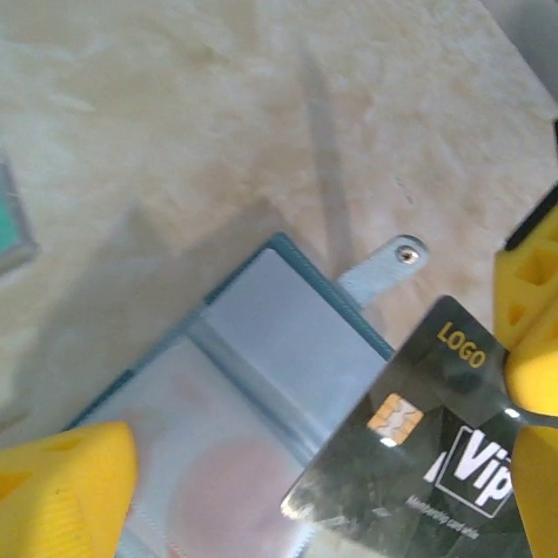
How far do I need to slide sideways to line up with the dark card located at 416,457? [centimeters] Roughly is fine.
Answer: About 2 centimeters right.
